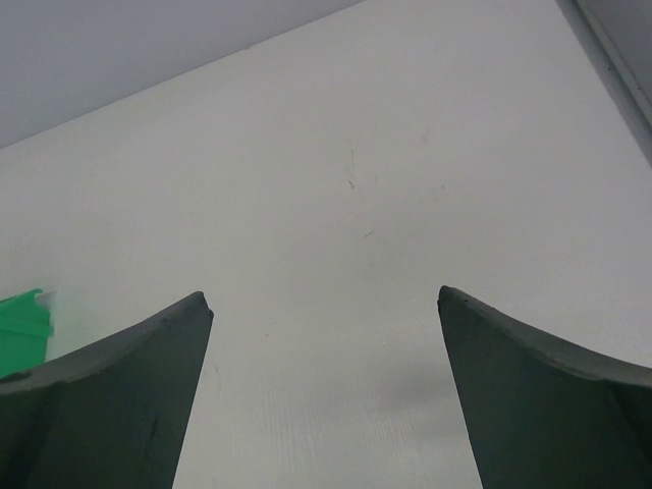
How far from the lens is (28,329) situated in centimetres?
50.1

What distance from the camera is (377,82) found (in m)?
0.52

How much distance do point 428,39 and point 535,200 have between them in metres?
0.26

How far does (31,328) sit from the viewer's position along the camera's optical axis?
0.51 m

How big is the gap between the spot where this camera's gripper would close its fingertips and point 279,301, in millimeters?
310

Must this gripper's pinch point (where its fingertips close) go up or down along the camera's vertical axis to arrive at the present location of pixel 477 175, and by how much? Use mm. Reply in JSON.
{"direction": "up", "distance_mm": 99}

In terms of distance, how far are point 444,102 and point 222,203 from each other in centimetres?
30.7

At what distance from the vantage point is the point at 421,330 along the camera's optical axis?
39.7 centimetres

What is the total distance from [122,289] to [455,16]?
56.8cm

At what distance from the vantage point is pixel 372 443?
0.38 m

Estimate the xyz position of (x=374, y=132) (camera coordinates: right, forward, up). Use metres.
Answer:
(0.058, 0.492, 0.145)

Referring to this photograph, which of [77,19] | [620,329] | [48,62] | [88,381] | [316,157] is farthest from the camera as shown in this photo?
[48,62]

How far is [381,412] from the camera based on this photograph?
0.38 m

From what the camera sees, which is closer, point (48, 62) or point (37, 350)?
point (37, 350)

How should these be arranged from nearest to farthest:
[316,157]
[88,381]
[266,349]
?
[88,381], [266,349], [316,157]

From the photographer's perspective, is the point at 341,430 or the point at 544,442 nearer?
the point at 544,442

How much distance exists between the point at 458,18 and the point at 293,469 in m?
0.57

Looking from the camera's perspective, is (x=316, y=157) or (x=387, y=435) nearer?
(x=387, y=435)

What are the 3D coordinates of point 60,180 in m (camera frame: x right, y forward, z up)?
(-0.434, 0.640, 0.112)

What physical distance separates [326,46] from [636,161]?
1.340 feet

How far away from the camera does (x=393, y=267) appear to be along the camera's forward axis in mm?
426

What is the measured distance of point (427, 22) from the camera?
0.53 meters

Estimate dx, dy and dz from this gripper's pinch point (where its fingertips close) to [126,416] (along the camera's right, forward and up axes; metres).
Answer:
(-0.043, -0.062, -0.019)

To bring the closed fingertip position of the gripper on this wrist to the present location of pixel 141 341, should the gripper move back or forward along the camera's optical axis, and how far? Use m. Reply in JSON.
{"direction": "back", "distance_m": 0.054}

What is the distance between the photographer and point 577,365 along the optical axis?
0.252ft

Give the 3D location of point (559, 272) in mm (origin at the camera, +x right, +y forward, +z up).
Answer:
(222, 377, -22)

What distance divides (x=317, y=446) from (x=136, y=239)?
365mm
